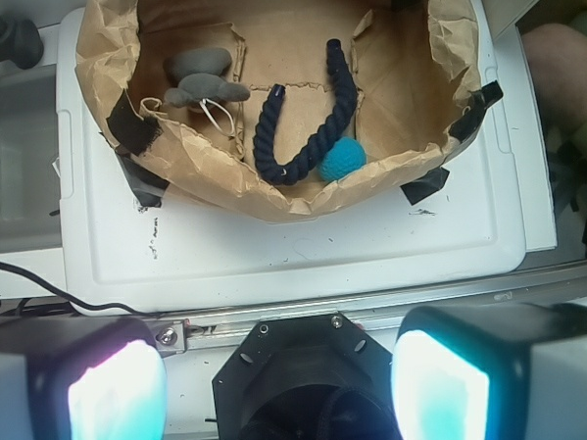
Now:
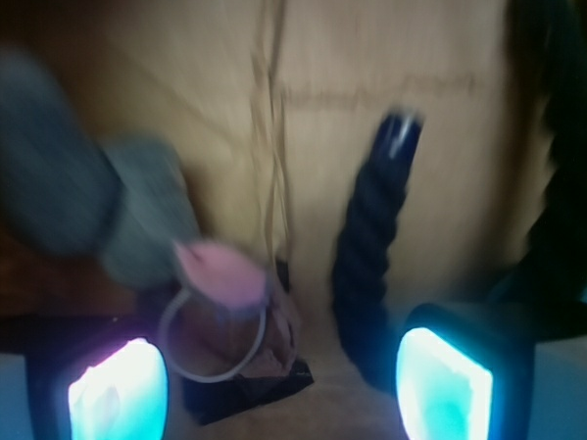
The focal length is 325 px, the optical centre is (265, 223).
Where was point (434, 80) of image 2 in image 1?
[296, 84]
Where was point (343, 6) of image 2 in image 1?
[264, 60]
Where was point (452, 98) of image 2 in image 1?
[302, 89]
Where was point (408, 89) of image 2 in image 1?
[286, 87]
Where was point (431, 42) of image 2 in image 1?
[294, 71]
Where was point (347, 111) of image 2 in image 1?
[265, 93]
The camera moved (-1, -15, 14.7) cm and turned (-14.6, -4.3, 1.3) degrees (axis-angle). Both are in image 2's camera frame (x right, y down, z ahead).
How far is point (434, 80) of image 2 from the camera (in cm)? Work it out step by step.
Match in image 1: (296, 84)
Lens distortion: too large to triangulate
Depth by eye ≈ 10.0 cm
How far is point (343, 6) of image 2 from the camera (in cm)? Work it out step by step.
Match in image 1: (264, 60)
Lens distortion: too large to triangulate
Depth by eye ≈ 9.7 cm
